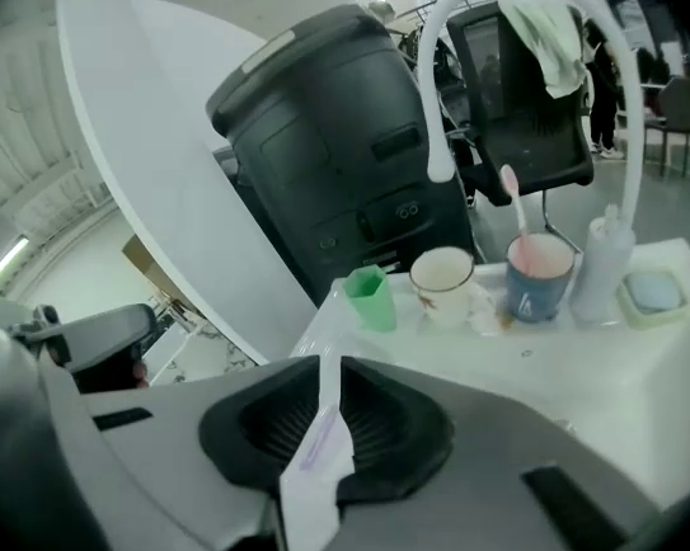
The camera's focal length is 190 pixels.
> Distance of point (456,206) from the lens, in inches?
Approximately 18.3 in
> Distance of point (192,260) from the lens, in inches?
Approximately 13.6 in
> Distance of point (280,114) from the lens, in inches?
Approximately 13.6 in
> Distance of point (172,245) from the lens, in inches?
Approximately 12.2 in
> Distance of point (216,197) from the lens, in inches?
Approximately 15.3 in
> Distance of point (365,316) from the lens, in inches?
Approximately 11.2 in
